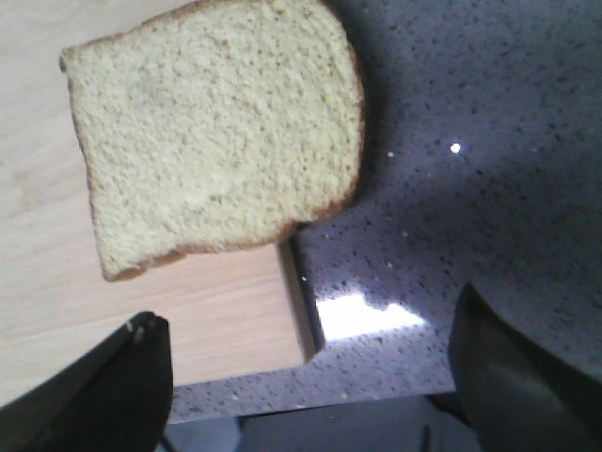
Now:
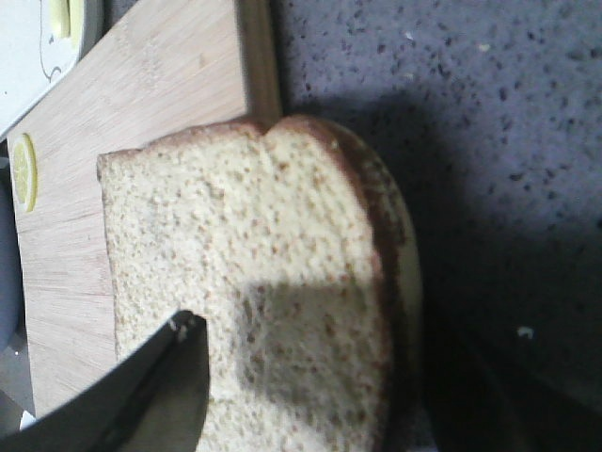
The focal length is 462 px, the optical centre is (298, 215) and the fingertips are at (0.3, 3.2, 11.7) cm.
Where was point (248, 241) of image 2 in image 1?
[255, 65]
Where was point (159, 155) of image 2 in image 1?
[153, 30]
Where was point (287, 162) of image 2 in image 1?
[283, 9]
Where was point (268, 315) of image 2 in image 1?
[276, 107]
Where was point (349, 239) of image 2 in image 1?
[331, 42]
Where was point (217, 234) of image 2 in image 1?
[225, 69]
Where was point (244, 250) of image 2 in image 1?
[251, 72]
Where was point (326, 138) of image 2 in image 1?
out of view
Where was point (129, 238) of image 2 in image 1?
[110, 109]
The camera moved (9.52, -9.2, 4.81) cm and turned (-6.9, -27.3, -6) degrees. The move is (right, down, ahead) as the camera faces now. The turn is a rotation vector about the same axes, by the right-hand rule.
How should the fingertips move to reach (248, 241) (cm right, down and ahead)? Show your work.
In image 1: (255, 65)
Lens distortion: small
Corrected for the turn = (255, 65) rotated by (6.9, 27.3, 6) degrees = (511, -8)
Disparity in x = 511 − 248 = 263 px
Pixels from centre = 511 − 298 = 213 px
Depth = (focal length × move right − pixels from centre × move ahead) ÷ disparity = (462 × 9.52 − 213 × 4.81) ÷ 263 = (4398.24 − 1024.53) ÷ 263 = 3373.71 ÷ 263 = 12.8 cm
Right of the camera = (x − centre x) × depth ÷ focal length = (248 − 298) × 12.8 ÷ 462 = -1.4 cm
Down from the camera = (y − centre y) × depth ÷ focal length = (241 − 215) × 12.8 ÷ 462 = 0.7 cm
From the fingertips = (right, down, depth) − fingertips = (-1.4, 0.7, 12.8) − (0.3, 3.2, 11.7) = (-1.7, -2.5, 1.1) cm
If I closed now, would that point be between the fingertips? no
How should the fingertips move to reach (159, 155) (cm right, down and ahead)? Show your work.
In image 1: (153, 30)
Lens distortion: small
Corrected for the turn = (153, 30) rotated by (6.9, 27.3, 6) degrees = (400, -37)
Disparity in x = 400 − 159 = 241 px
Pixels from centre = 400 − 298 = 102 px
Depth = (focal length × move right − pixels from centre × move ahead) ÷ disparity = (462 × 9.52 − 102 × 4.81) ÷ 241 = (4398.24 − 490.62) ÷ 241 = 3907.62 ÷ 241 = 16.2 cm
Right of the camera = (x − centre x) × depth ÷ focal length = (159 − 298) × 16.2 ÷ 462 = -4.9 cm
Down from the camera = (y − centre y) × depth ÷ focal length = (155 − 215) × 16.2 ÷ 462 = -2.1 cm
From the fingertips = (right, down, depth) − fingertips = (-4.9, -2.1, 16.2) − (0.3, 3.2, 11.7) = (-5.2, -5.3, 4.5) cm
If I closed now, would that point be between the fingertips? no
